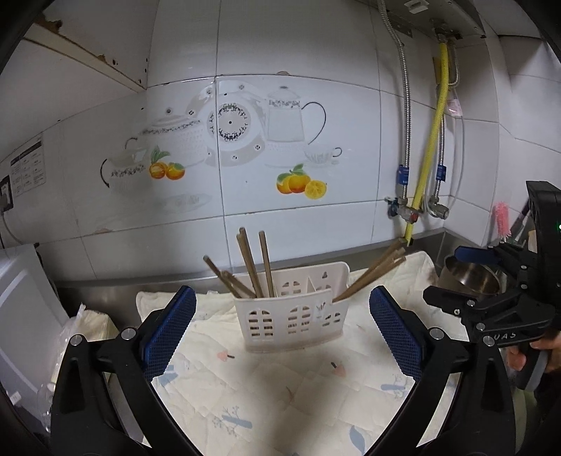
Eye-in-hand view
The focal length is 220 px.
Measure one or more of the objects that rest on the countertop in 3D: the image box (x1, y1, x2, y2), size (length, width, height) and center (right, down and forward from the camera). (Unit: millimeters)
1. white plastic utensil holder: [235, 262, 350, 353], [196, 74, 138], [29, 148, 361] mm

